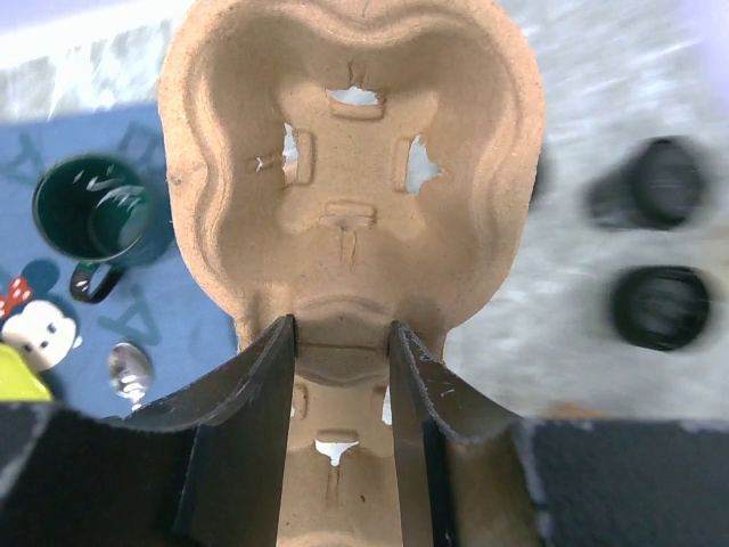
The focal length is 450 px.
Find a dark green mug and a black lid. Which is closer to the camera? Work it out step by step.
Dark green mug: at (97, 213), depth ≈ 40.7 cm
Black lid: at (658, 302), depth ≈ 46.2 cm
Comparison: 40.7 < 46.2
Answer: dark green mug
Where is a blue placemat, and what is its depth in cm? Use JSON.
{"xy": [157, 308], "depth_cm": 42.8}
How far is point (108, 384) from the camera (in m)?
0.417
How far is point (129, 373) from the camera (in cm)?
41.5
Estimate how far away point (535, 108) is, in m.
0.123
